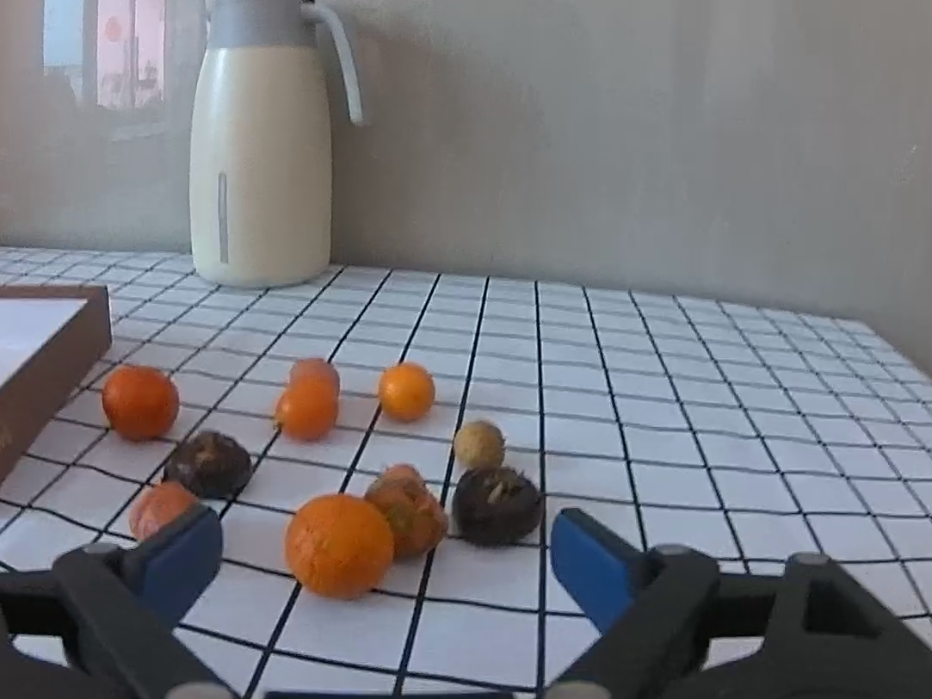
If y grows downward from the top of the photo, does the round orange near 342,547 have a bigger y than the cream thermos jug near 260,119? -> Yes
With view-space z negative in front of the camera, would the round orange near 342,547 or the cream thermos jug near 260,119 have a z of greater magnitude? Answer the cream thermos jug near 260,119 or the round orange near 342,547. -> The cream thermos jug
If a horizontal line swept up the image from its bottom edge, which would it touch first, the cream thermos jug near 260,119 or the round orange near 342,547? -> The round orange
